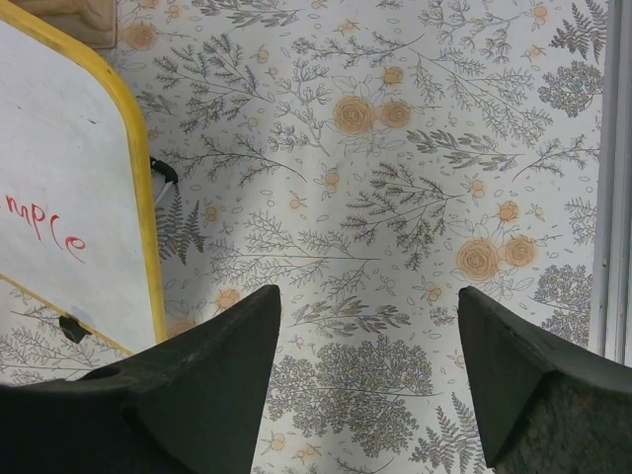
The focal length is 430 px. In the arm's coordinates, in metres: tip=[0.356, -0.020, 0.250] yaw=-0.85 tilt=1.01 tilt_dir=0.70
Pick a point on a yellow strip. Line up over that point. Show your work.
Yellow strip: at (82, 58)
Spot straight below the gripper: (361, 294)
Error right in the picture ≈ -0.103 m
Error up in the picture ≈ 0.083 m
Picture right, in the arm's axes = (cos(yaw), sin(yaw)) = (cos(-0.85), sin(-0.85)) = (0.660, -0.751)
Picture up, in the arm's axes = (-sin(yaw), cos(yaw)) = (0.751, 0.660)
Move = error right × picture right + error up × picture up = -0.103 × (0.660, -0.751) + 0.083 × (0.751, 0.660) = (-0.006, 0.132) m
Target = tip + move = (0.356, -0.020) + (-0.006, 0.132) = (0.350, 0.112) m
Length of the move = √((-0.006)² + 0.132²) = 0.132 m
Lined up already (within 0.02 m)? 0.132 ≥ 0.02, so no
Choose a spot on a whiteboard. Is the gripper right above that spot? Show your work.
Whiteboard: at (50, 211)
Spot straight below the gripper: (361, 294)
Error right in the picture ≈ -0.179 m
Error up in the picture ≈ 0.045 m
Picture right, in the arm's axes = (cos(yaw), sin(yaw)) = (cos(-0.85), sin(-0.85)) = (0.660, -0.751)
Picture up, in the arm's axes = (-sin(yaw), cos(yaw)) = (0.751, 0.660)
Move = error right × picture right + error up × picture up = -0.179 × (0.660, -0.751) + 0.045 × (0.751, 0.660) = (-0.084, 0.164) m
Target = tip + move = (0.356, -0.020) + (-0.084, 0.164) = (0.272, 0.144) m
Length of the move = √((-0.084)² + 0.164²) = 0.184 m
Lined up (within 0.02 m)? 0.184 ≥ 0.02, so no
